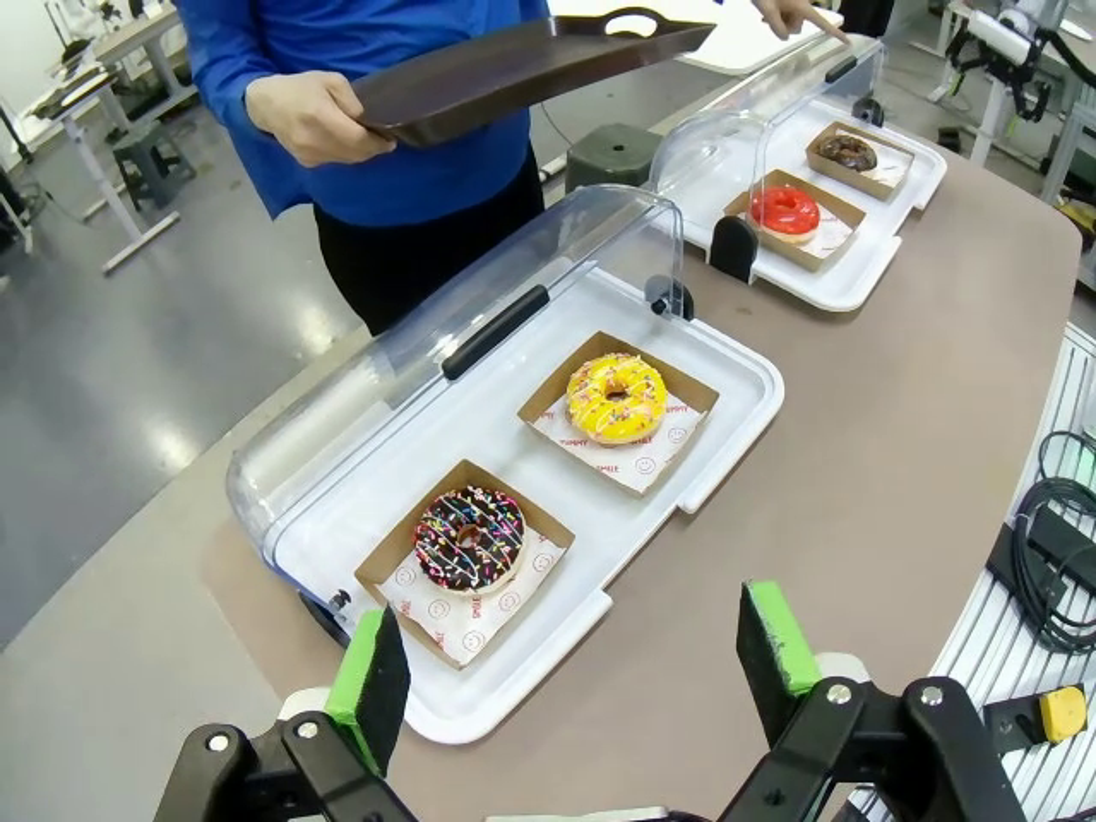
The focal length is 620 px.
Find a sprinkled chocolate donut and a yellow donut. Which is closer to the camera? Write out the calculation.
Sprinkled chocolate donut: pixel (470, 535), depth ≈ 49.7 cm
Yellow donut: pixel (613, 394), depth ≈ 57.9 cm
Comparison: 49.7 < 57.9
Answer: sprinkled chocolate donut
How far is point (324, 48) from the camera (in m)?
0.548
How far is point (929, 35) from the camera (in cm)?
312.9
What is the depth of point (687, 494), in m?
0.513
